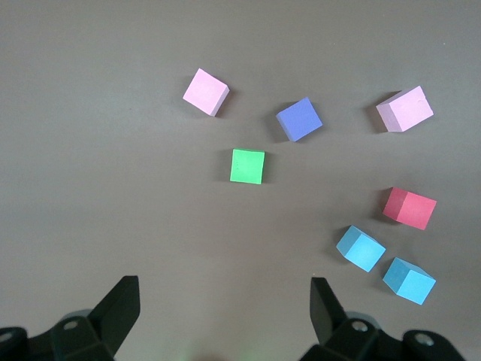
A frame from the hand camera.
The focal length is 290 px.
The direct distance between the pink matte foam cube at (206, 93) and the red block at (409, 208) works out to forty-five centimetres.
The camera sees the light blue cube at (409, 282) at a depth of fifty-eight centimetres.
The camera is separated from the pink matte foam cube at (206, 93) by fifty-four centimetres.
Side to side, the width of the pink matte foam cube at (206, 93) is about seven centimetres.
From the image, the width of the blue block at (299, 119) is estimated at seven centimetres.
